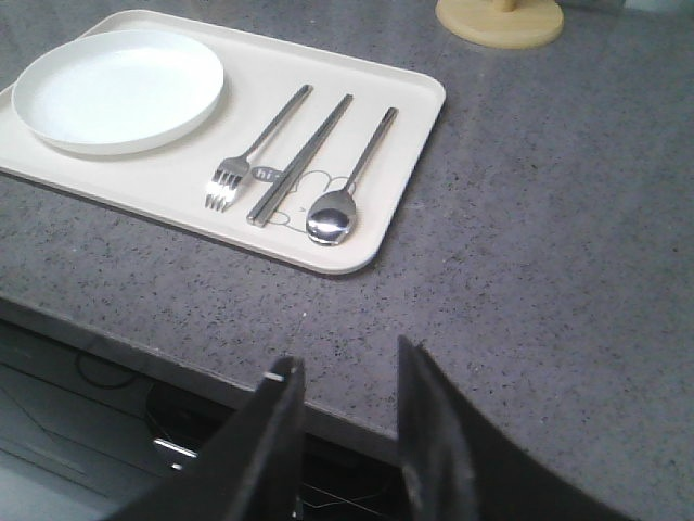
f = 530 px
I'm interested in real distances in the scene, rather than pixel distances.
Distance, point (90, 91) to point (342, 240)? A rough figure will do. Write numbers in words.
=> two hundred ninety-six millimetres
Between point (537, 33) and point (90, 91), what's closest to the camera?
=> point (90, 91)
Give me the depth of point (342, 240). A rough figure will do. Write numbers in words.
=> four hundred three millimetres
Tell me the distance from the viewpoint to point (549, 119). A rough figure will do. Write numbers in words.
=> five hundred fourteen millimetres
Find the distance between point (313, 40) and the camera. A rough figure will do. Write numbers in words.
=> five hundred ninety-seven millimetres
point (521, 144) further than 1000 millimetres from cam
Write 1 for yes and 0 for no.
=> 0
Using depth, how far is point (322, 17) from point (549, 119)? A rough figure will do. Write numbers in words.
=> two hundred ninety-one millimetres
